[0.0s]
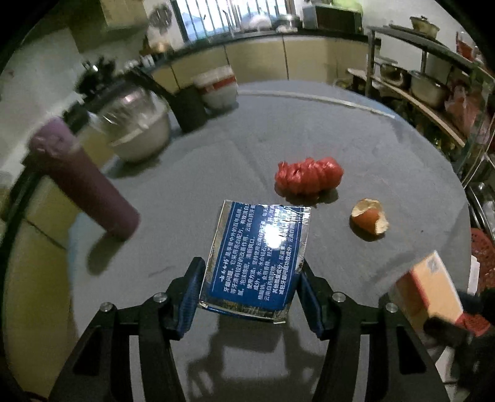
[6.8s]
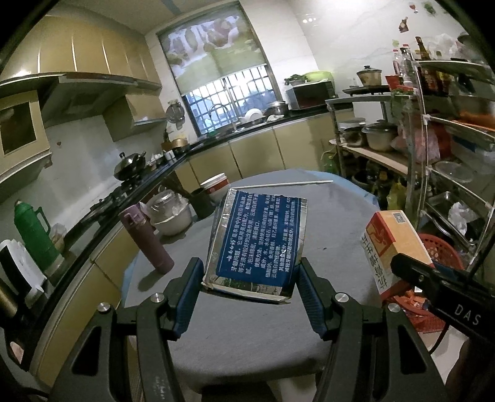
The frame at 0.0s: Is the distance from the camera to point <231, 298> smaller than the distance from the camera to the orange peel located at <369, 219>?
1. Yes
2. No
1. Yes
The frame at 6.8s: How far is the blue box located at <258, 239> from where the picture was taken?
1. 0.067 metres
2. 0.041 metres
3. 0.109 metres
3. 0.109 metres
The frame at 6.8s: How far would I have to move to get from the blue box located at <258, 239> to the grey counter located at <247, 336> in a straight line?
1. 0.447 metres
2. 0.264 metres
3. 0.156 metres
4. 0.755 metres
2. 0.264 metres
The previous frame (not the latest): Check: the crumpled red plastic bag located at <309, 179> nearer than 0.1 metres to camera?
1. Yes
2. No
2. No
